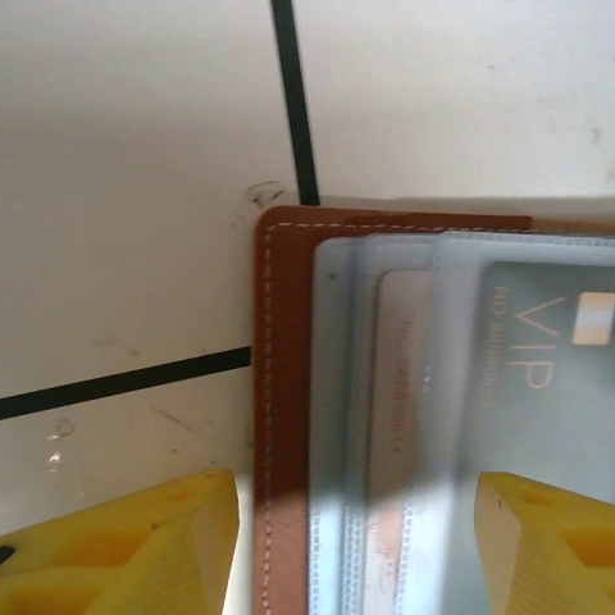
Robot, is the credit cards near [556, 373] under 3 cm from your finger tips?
No

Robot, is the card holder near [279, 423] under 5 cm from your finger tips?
Yes

